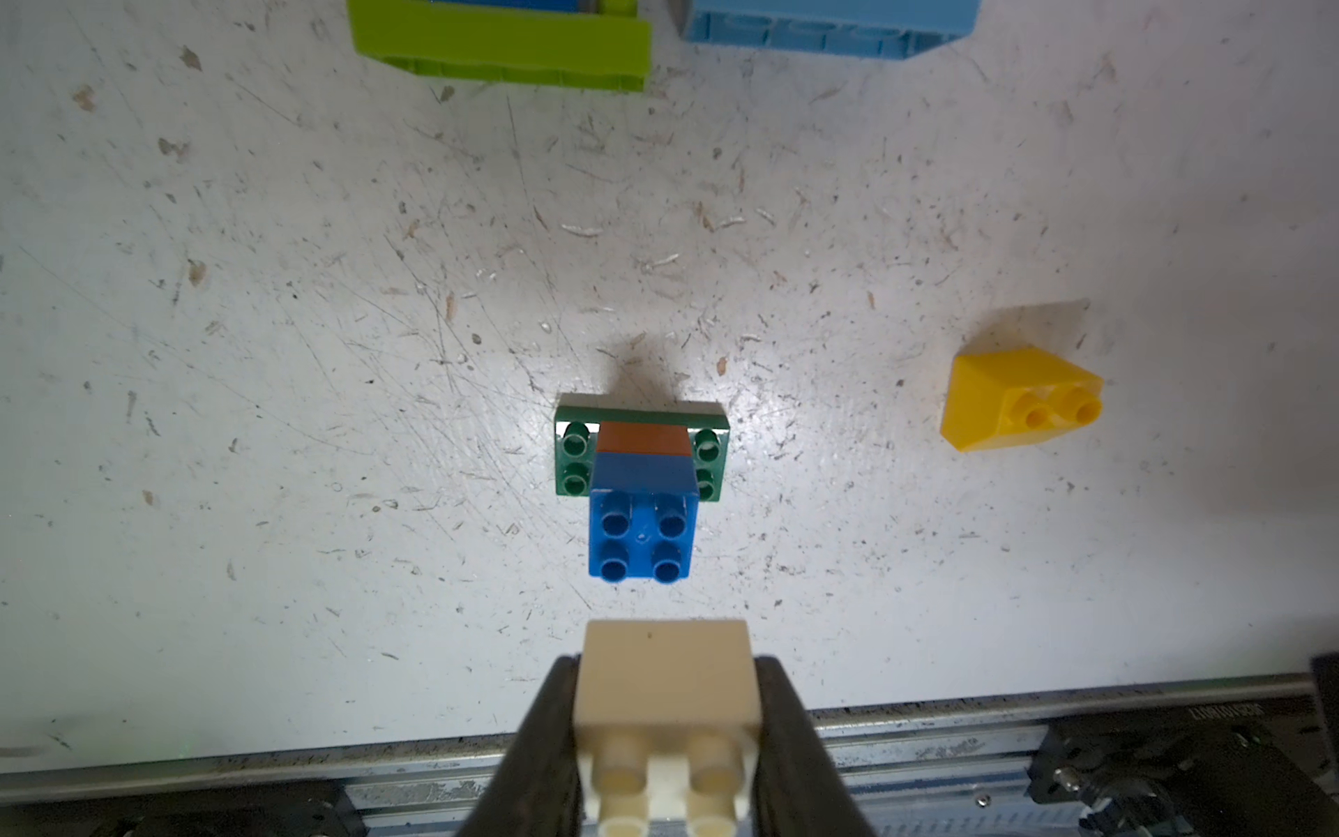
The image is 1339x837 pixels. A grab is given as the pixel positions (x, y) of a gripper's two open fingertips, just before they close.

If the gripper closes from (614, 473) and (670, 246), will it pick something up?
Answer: No

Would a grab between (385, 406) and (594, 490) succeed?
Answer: No

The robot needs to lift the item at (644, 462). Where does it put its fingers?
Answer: [[539, 440], [715, 529]]

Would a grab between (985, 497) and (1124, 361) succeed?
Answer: No

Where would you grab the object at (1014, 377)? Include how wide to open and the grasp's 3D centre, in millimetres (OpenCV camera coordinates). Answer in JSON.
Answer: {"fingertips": [[937, 471], [1071, 319]], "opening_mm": 64, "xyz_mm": [121, -6, 169]}

